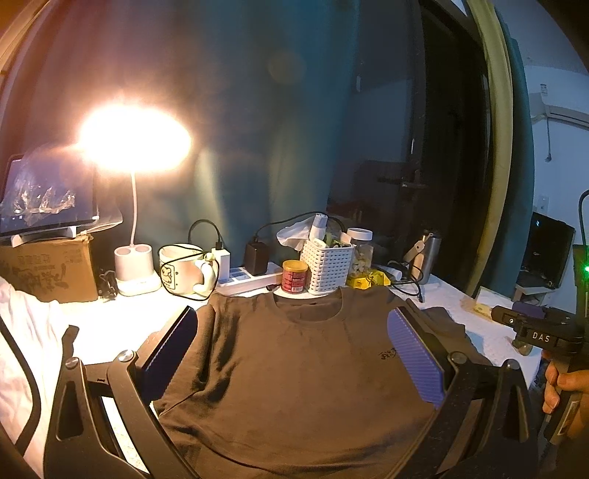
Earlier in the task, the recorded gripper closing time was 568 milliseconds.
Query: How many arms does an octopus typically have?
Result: An octopus typically has eight arms.
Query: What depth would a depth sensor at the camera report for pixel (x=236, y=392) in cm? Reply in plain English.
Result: It's roughly 23.2 cm from the lens.
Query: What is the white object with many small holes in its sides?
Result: A plastic basket.
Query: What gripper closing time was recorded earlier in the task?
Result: 568 milliseconds.
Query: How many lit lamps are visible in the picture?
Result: There is one lit lamp.
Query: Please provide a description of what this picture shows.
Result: A brown shirt lies spread on a white surface in front of a lit lamp, a basket and various small items, with dark gripper jaws in the foreground and a hand holding another device at the right.
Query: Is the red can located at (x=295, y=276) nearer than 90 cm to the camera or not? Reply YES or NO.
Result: YES
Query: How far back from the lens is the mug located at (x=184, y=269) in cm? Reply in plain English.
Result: 40.3 cm or so.
